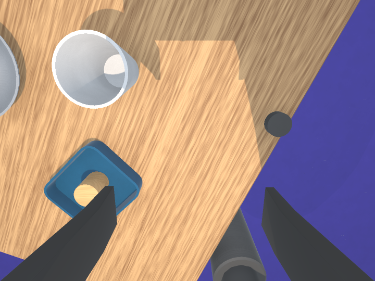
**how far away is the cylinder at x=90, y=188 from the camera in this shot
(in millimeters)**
approx. 320 millimeters

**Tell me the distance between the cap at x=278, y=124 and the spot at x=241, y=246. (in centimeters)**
approx. 22.5 centimeters

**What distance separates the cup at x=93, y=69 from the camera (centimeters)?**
approx. 29.1 centimeters

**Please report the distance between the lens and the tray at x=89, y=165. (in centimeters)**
approx. 36.0 centimeters

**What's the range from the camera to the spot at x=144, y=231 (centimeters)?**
approx. 39.6 centimeters

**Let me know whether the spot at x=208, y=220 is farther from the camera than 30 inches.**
nope

